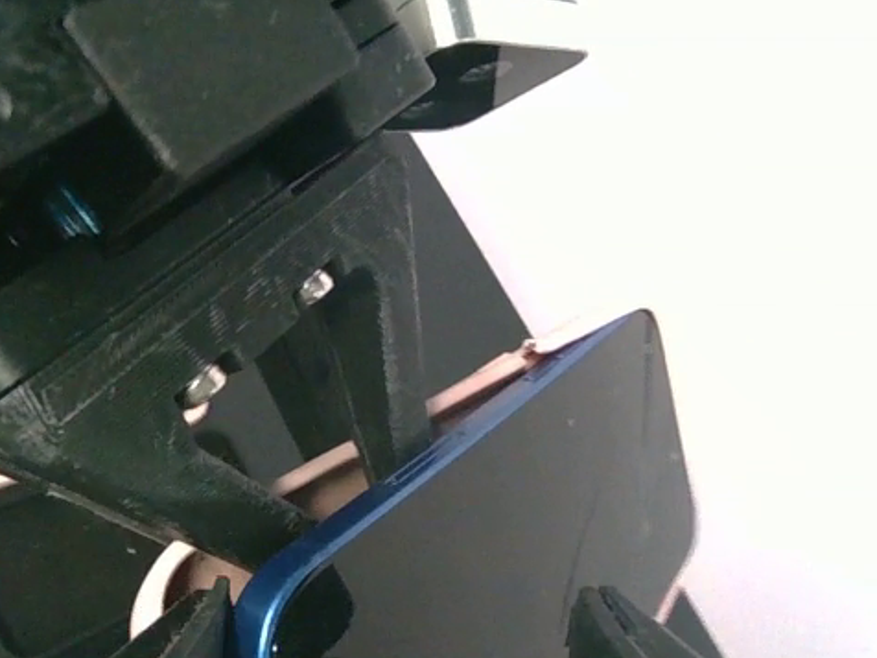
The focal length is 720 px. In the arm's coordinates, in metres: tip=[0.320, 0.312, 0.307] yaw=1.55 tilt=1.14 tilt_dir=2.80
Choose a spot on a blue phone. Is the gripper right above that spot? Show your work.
Blue phone: at (402, 653)
Where the gripper would land: (383, 634)
Error right in the picture ≈ 0.005 m
Error up in the picture ≈ -0.001 m
Picture right, in the arm's axes = (cos(yaw), sin(yaw)) = (cos(1.55), sin(1.55)) = (0.021, 1.000)
Picture up, in the arm's axes = (-sin(yaw), cos(yaw)) = (-1.000, 0.021)
Move = error right × picture right + error up × picture up = 0.005 × (0.021, 1.000) + (-0.001) × (-1.000, 0.021) = (0.001, 0.005) m
Target = tip + move = (0.320, 0.312) + (0.001, 0.005) = (0.321, 0.317) m
Distance to move = √(0.001² + 0.005²) = 0.005 m
Lined up (within 0.02 m)? 0.005 < 0.02, so yes
